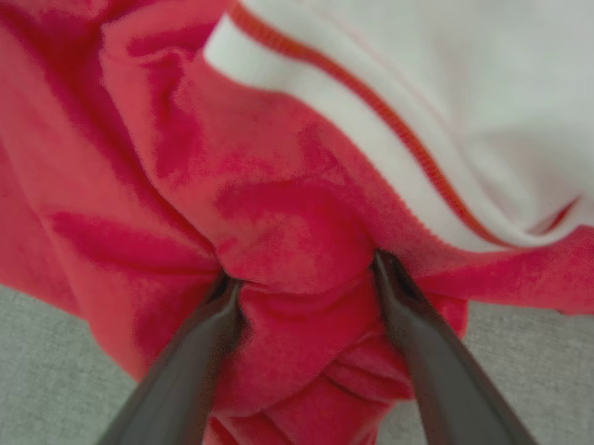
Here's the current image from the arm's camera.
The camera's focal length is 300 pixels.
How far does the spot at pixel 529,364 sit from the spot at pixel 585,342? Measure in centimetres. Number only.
2.1
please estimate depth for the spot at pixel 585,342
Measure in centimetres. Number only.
8.7
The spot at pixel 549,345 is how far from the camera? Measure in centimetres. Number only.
8.7
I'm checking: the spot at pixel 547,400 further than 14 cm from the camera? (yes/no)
no
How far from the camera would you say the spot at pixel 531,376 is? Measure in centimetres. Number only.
8.6
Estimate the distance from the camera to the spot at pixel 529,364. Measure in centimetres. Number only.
8.7
